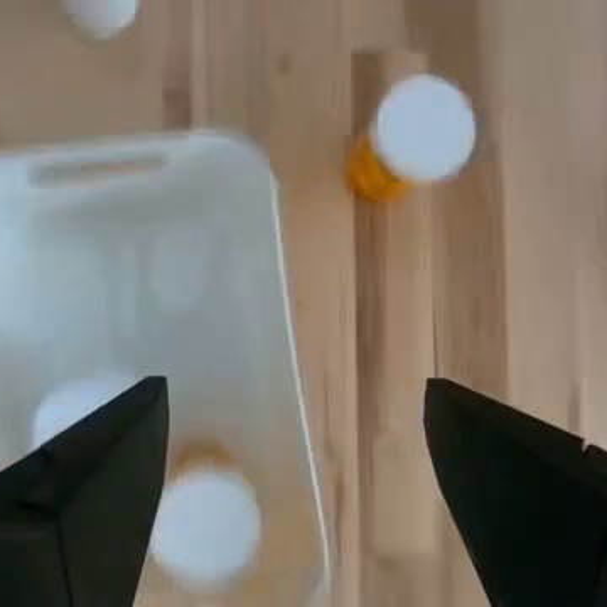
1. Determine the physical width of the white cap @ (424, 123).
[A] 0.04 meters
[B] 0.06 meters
A
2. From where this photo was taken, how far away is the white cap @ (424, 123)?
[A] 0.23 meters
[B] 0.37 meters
A
